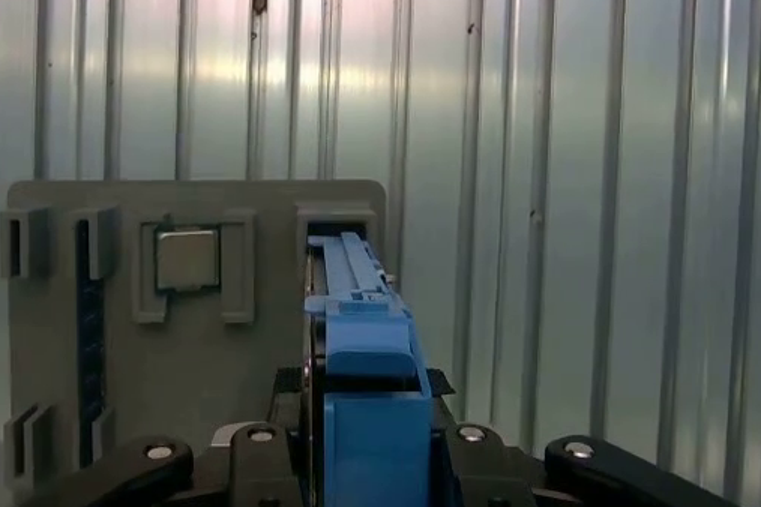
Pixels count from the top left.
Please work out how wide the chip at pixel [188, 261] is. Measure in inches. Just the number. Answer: 1.3
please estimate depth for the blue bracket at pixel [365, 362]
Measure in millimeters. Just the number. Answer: 120
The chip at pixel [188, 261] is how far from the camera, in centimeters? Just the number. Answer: 31.6
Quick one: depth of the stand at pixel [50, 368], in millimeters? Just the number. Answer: 326
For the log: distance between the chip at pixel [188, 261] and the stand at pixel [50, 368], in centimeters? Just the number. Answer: 10.0
